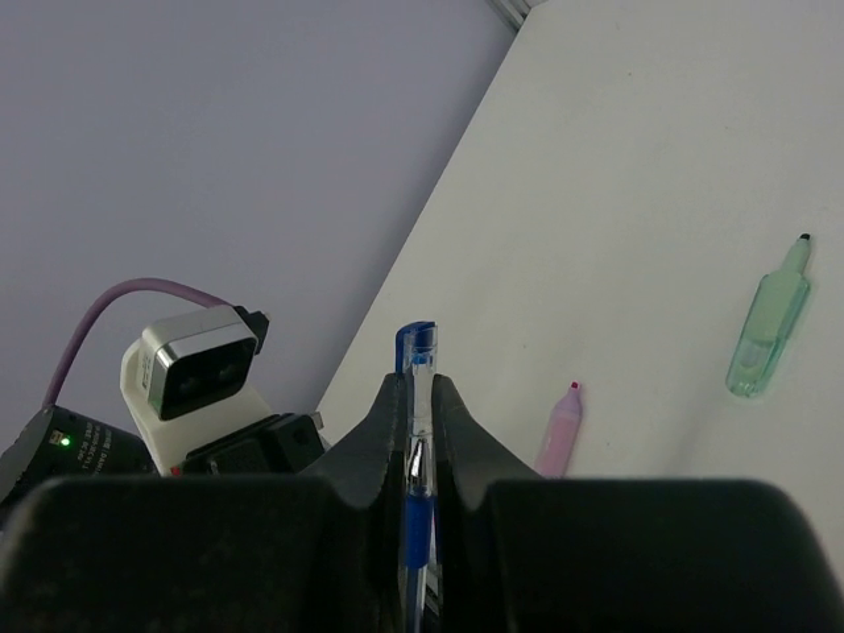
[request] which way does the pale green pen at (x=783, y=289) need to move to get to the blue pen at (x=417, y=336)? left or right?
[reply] left
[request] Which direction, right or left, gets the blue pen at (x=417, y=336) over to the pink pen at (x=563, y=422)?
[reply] right
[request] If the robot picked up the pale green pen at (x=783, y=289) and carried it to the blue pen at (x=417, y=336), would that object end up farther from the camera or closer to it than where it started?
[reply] closer
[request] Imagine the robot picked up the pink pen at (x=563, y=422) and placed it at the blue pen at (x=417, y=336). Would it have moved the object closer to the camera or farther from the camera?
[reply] closer
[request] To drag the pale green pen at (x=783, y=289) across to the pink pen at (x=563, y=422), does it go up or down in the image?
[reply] down
